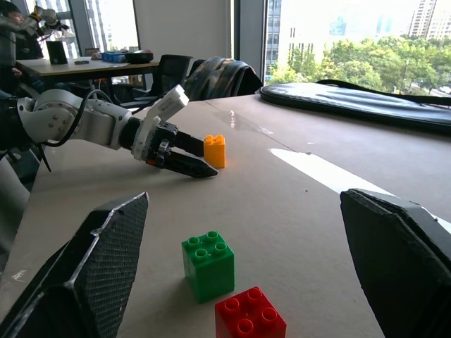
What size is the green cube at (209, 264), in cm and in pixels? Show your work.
Actual size: about 4.7 cm
Opposite edges: (198, 237), (221, 294)
Size in pixels = sqrt((221 - 198)^2 + (294 - 237)^2) = 61 px
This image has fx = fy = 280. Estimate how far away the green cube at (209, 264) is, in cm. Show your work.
Distance = focal length * actual size / size in pixels = 280 * 4.7 / 61 = 21.6 cm
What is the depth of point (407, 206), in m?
0.074
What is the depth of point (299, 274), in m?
0.226
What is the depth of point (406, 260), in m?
0.065
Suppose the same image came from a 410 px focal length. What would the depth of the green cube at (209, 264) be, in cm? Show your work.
Distance = focal length * actual size / size in pixels = 410 * 4.7 / 61 = 31.6 cm
